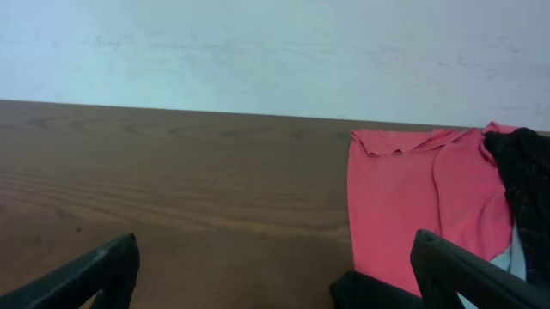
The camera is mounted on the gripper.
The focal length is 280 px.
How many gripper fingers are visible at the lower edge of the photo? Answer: Two
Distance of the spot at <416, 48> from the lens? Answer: 500 mm
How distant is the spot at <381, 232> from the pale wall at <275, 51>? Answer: 375 mm
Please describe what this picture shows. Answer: The picture shows a brown wood-grained surface against a pale wall, with pink, black and light blue fabric on the right and the dark fingers of a gripper at the lower edge.
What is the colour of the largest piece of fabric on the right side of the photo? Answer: Pink
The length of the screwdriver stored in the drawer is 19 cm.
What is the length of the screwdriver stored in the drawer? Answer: 19 cm
